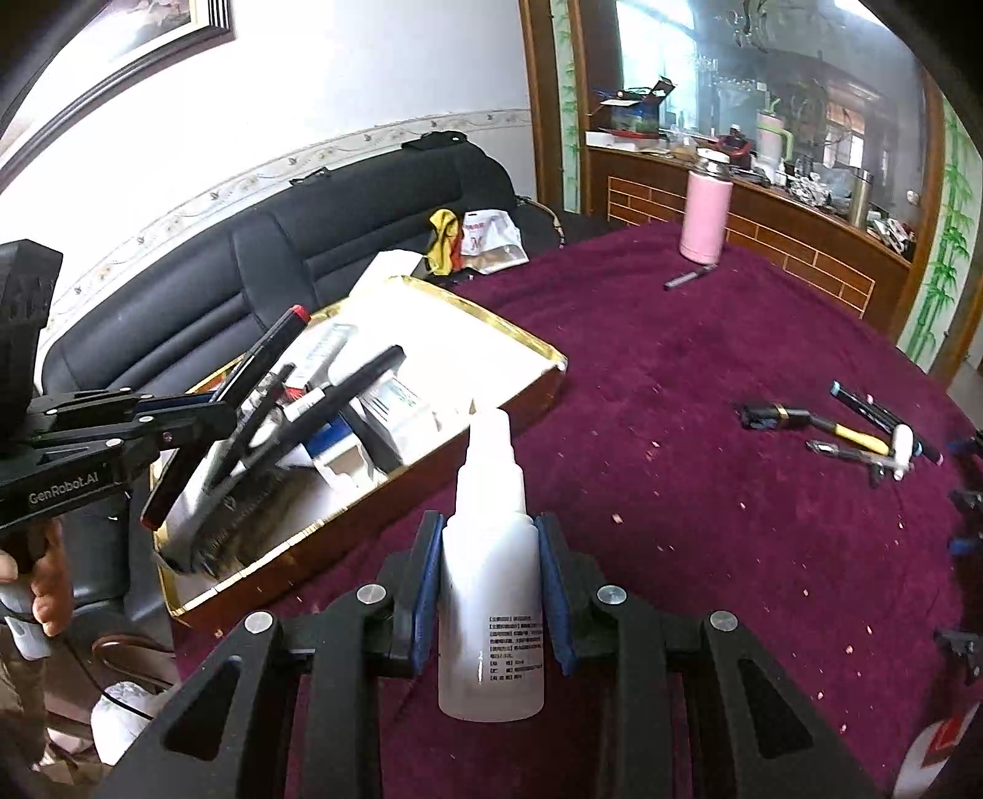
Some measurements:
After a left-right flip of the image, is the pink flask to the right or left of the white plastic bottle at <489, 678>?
left

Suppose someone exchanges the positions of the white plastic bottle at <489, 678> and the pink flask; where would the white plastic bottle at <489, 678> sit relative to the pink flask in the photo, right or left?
right

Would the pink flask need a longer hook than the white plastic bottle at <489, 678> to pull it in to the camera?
yes

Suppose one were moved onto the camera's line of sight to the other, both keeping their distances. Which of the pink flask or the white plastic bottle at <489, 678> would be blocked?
the pink flask

